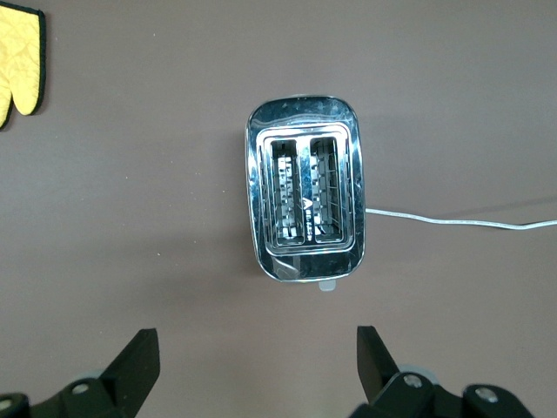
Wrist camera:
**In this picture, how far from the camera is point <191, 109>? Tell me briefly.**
Relative to the camera, point <191, 109> sits at a depth of 61.3 cm.

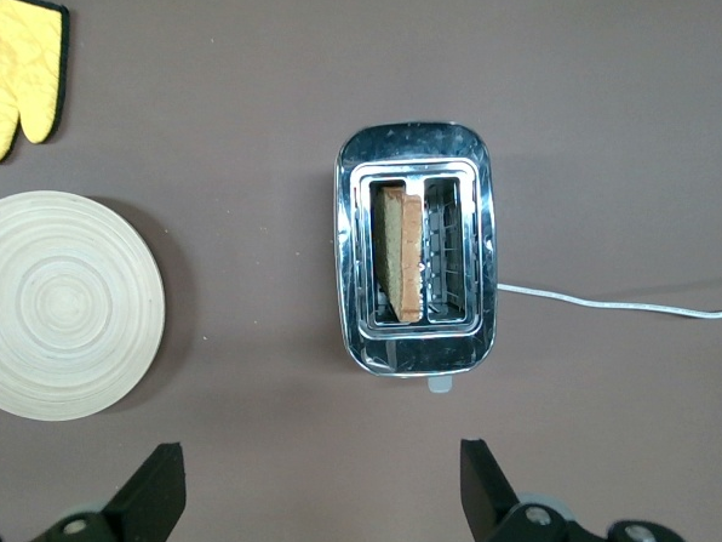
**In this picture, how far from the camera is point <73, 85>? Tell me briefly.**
Relative to the camera, point <73, 85> sits at a depth of 62.9 cm.

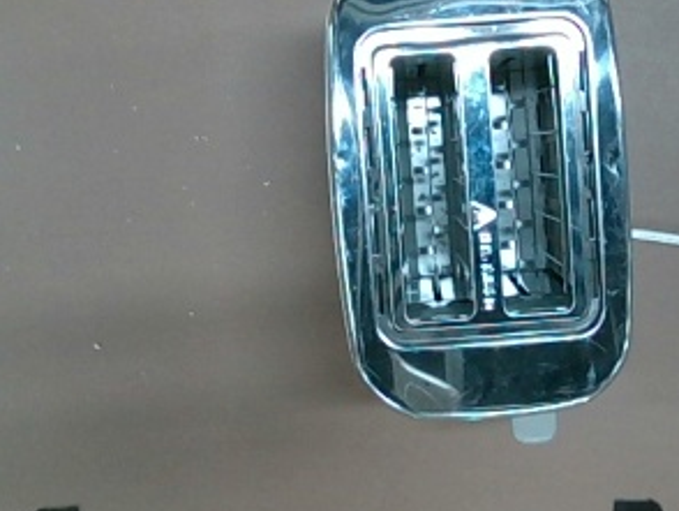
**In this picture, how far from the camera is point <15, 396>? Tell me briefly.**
Relative to the camera, point <15, 396> sits at a depth of 68.5 cm.

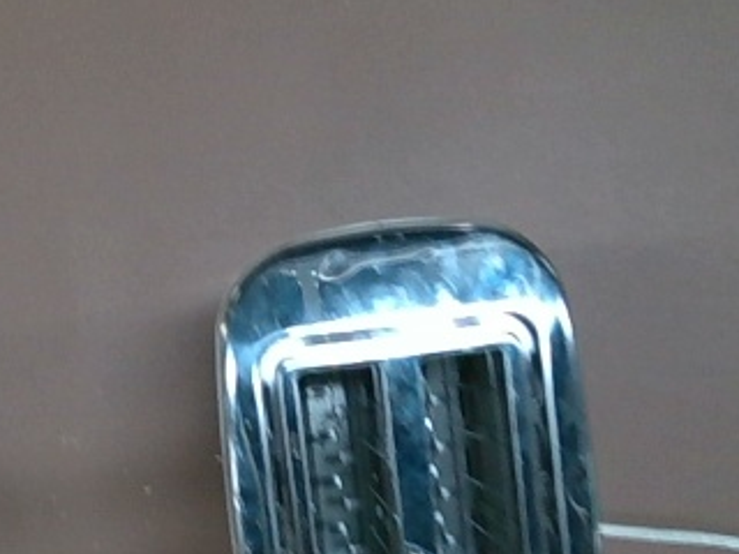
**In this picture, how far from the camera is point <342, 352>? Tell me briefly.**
Relative to the camera, point <342, 352> sits at a depth of 37.3 cm.

